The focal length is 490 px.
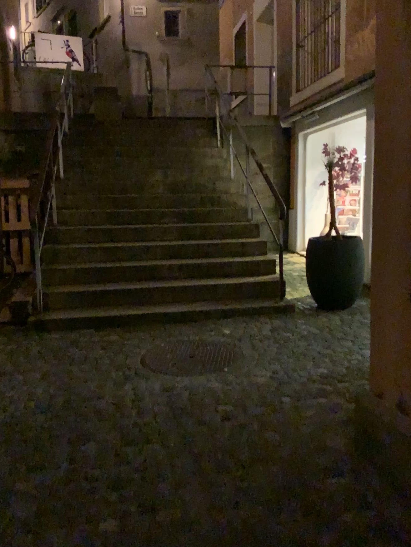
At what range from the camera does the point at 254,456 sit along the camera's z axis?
2.28 metres

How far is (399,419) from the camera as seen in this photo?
77.8 inches

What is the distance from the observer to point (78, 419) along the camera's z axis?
8.73 ft

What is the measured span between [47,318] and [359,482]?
306 centimetres

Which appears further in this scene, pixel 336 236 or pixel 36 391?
pixel 336 236

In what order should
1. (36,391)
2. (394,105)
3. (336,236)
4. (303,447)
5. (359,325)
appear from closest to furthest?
1. (394,105)
2. (303,447)
3. (36,391)
4. (359,325)
5. (336,236)

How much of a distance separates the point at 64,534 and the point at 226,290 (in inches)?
125

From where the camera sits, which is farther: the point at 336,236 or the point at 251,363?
the point at 336,236

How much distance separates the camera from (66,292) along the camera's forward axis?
4.67 m

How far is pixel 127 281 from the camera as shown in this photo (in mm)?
4887

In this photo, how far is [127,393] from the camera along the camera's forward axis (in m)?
2.98

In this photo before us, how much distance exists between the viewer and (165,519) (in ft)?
6.23

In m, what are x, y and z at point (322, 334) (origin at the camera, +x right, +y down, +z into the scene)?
(0.92, 0.49, 3.93)

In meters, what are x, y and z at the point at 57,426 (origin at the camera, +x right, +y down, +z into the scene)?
(-0.77, 0.80, 2.59)

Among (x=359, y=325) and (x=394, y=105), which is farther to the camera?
(x=359, y=325)

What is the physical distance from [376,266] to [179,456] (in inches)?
48.6

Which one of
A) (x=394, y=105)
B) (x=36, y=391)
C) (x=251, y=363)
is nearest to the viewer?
(x=394, y=105)

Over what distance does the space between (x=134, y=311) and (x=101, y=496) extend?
2542 mm

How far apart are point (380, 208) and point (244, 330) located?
2299 mm

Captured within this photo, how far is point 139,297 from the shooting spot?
471 centimetres

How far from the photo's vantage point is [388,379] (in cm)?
206

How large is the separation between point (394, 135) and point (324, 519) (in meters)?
1.48

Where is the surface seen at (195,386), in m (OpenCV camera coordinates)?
(-0.06, 0.70, 3.07)
